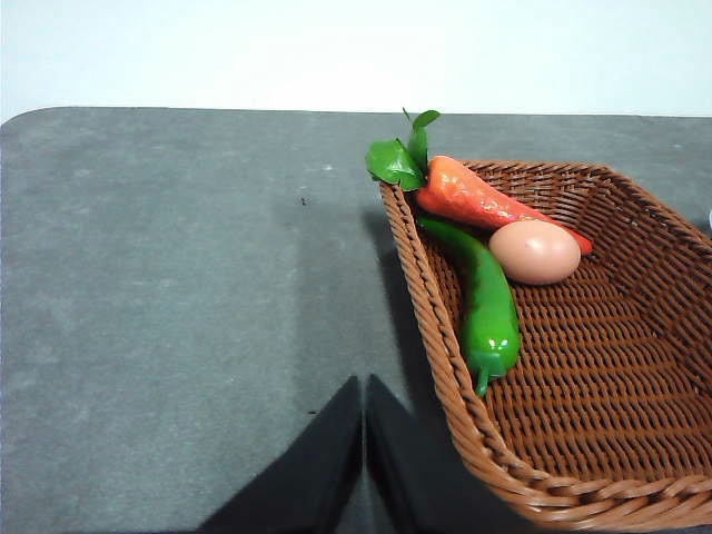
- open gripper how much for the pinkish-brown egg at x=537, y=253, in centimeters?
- approx. 5.8 cm
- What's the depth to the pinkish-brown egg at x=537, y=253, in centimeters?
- approx. 33.0 cm
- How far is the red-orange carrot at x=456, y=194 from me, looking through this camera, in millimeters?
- approx. 356 mm
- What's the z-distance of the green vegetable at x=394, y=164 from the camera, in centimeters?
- approx. 35.5 cm
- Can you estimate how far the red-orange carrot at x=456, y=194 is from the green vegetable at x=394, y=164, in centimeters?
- approx. 4.9 cm
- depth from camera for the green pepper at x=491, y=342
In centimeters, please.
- approx. 25.7 cm
